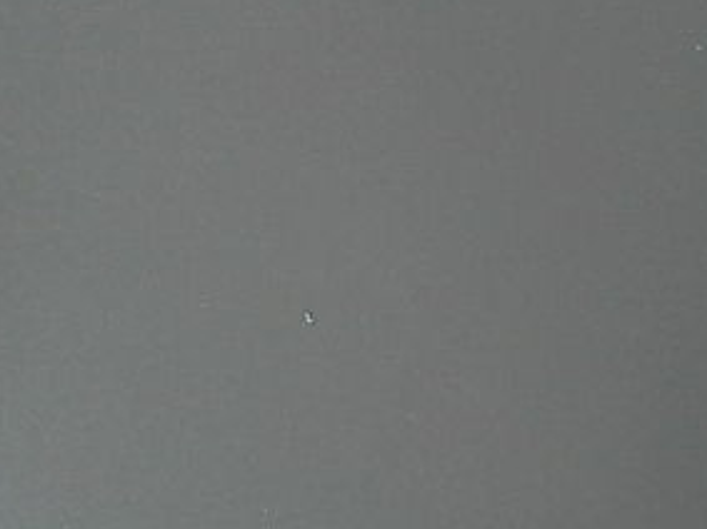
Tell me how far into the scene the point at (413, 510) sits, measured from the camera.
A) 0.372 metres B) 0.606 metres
A)
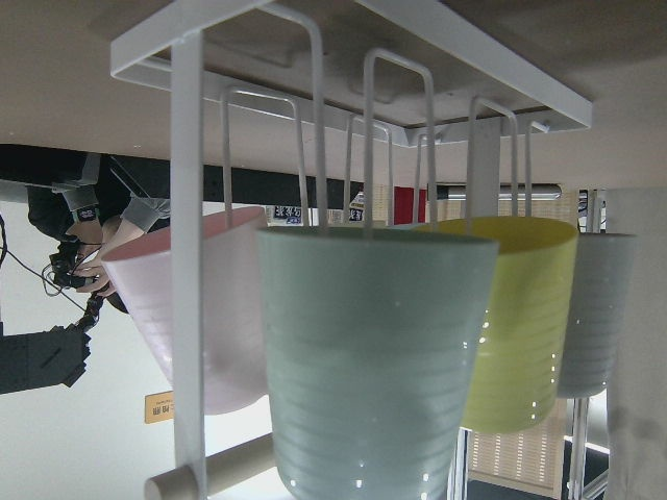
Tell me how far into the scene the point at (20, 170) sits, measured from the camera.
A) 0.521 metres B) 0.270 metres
A)
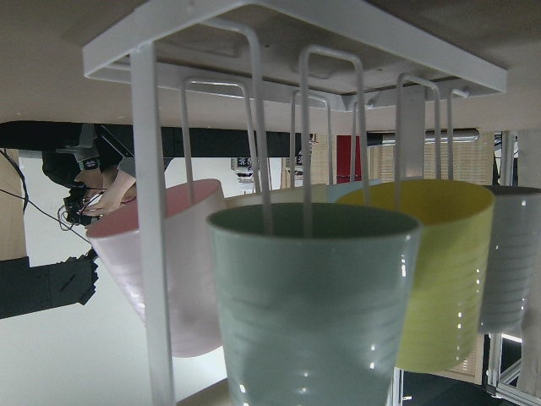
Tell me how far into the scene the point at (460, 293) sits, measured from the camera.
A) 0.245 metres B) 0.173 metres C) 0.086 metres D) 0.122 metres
B)
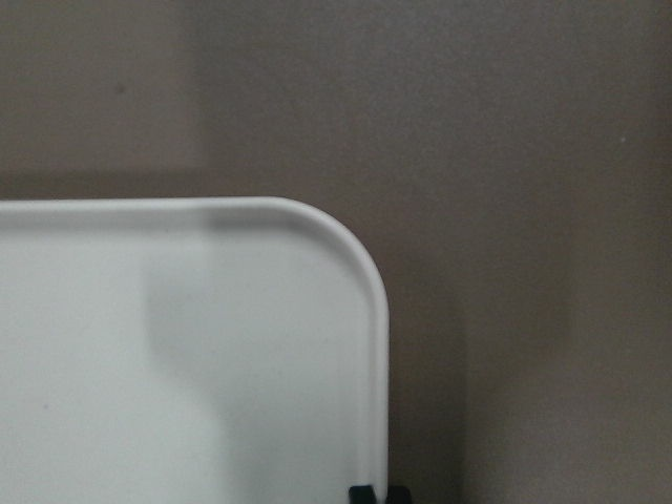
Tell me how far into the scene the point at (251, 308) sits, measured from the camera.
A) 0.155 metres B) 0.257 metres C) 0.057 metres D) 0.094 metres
A)
